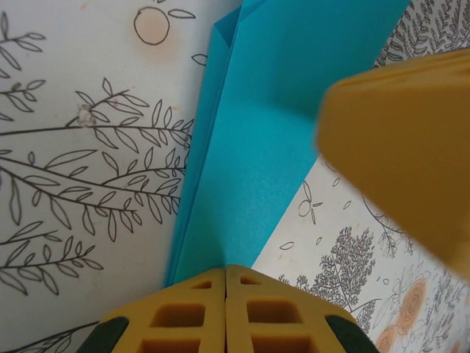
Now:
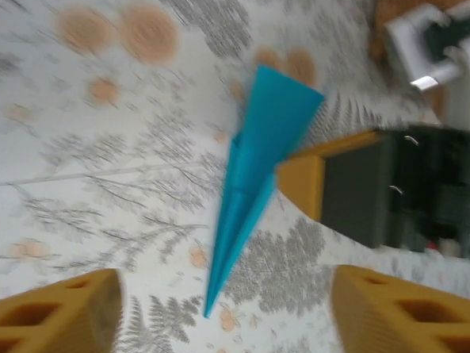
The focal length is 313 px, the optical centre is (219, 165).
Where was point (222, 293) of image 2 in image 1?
out of view
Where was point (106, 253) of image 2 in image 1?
out of view
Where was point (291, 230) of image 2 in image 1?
[325, 260]
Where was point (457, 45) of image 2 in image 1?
out of view
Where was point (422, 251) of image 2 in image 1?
moved
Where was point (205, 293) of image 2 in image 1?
out of view
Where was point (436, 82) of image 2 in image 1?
moved
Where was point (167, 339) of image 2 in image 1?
out of view
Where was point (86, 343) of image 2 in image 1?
on the gripper
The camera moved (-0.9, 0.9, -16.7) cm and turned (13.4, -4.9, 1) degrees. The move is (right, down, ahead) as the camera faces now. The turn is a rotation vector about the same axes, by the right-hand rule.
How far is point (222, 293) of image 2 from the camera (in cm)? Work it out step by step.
Same point in image 1: out of view, so can't triangulate
Depth by eye: about 24.1 cm
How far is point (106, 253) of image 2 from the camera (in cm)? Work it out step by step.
Same point in image 1: out of view, so can't triangulate
Depth by eye: about 19.6 cm
